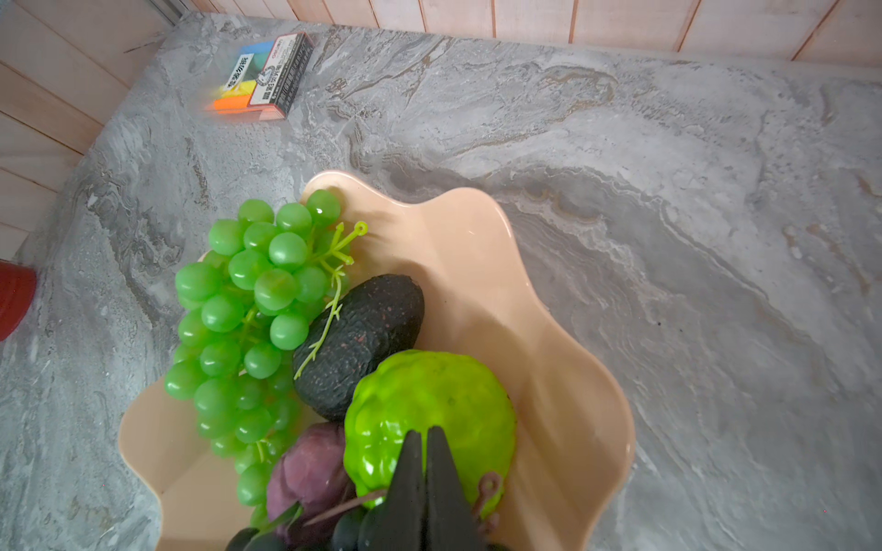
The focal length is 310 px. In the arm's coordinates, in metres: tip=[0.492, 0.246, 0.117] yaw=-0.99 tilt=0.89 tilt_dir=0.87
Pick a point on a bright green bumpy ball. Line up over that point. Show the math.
Bright green bumpy ball: pixel (424, 389)
Going straight down, the gripper lands at: (471, 422)
Error right in the image ≈ -0.005 m
Error up in the image ≈ 0.015 m
Image right, in the arm's axes = (cos(yaw), sin(yaw)) = (cos(-0.99), sin(-0.99)) = (0.549, -0.836)
Image up, in the arm's axes = (-sin(yaw), cos(yaw)) = (0.836, 0.549)
Move = error right × image right + error up × image up = -0.005 × (0.549, -0.836) + 0.015 × (0.836, 0.549) = (0.010, 0.012) m
New position = tip + move = (0.492, 0.246) + (0.010, 0.012) = (0.502, 0.258) m
Length of the move = √(0.010² + 0.012²) = 0.016 m
Lined up to begin with (within 0.02 m)? 0.016 < 0.02, so yes
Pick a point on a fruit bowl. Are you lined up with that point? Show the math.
Fruit bowl: pixel (445, 239)
Going straight down, the gripper lands at: (471, 422)
Error right in the image ≈ 0.001 m
Error up in the image ≈ 0.088 m
Image right, in the arm's axes = (cos(yaw), sin(yaw)) = (cos(-0.99), sin(-0.99)) = (0.549, -0.836)
Image up, in the arm's axes = (-sin(yaw), cos(yaw)) = (0.836, 0.549)
Move = error right × image right + error up × image up = 0.001 × (0.549, -0.836) + 0.088 × (0.836, 0.549) = (0.074, 0.047) m
New position = tip + move = (0.492, 0.246) + (0.074, 0.047) = (0.566, 0.293) m
Length of the move = √(0.074² + 0.047²) = 0.088 m
Lined up (within 0.02 m)? 0.088 ≥ 0.02, so no
